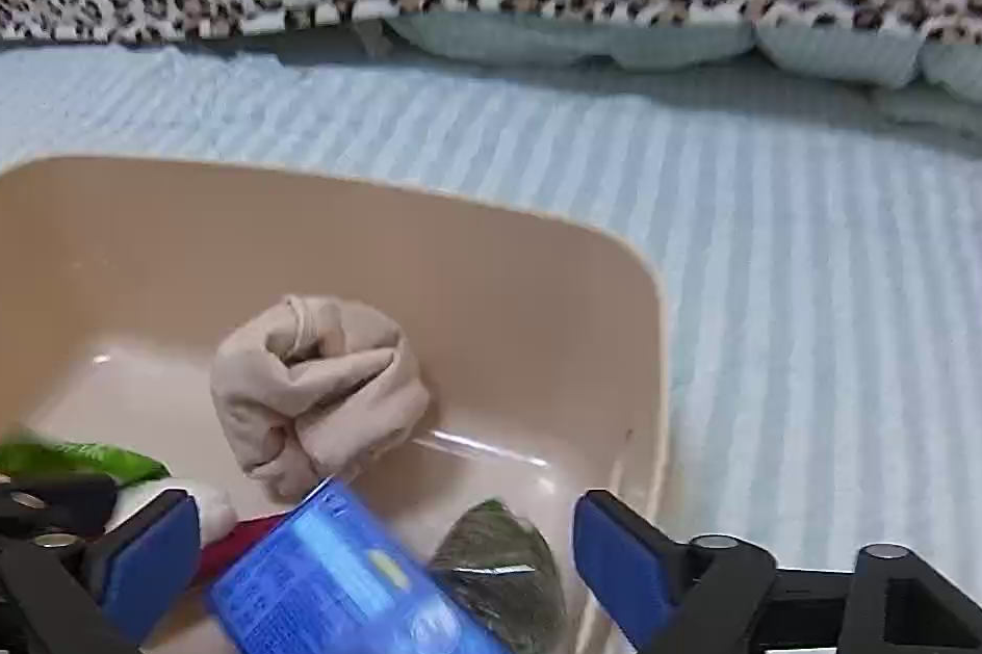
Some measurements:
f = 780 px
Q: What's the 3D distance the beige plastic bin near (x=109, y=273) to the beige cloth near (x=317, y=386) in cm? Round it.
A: A string stretched from the beige plastic bin near (x=109, y=273) to the beige cloth near (x=317, y=386) would measure 15 cm.
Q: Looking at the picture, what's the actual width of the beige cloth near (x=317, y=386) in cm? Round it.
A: The true width of the beige cloth near (x=317, y=386) is 8 cm.
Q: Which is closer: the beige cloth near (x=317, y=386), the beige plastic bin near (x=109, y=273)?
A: Out of the beige cloth near (x=317, y=386) and the beige plastic bin near (x=109, y=273), closest to the camera is the beige cloth.
